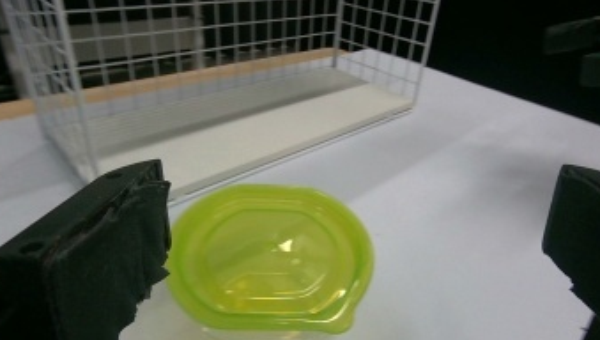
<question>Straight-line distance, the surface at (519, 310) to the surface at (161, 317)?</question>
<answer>approximately 8.9 in</answer>
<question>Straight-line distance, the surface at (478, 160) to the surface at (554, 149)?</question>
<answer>approximately 4.5 in</answer>
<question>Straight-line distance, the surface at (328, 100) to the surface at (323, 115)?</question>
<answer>approximately 1.8 in</answer>
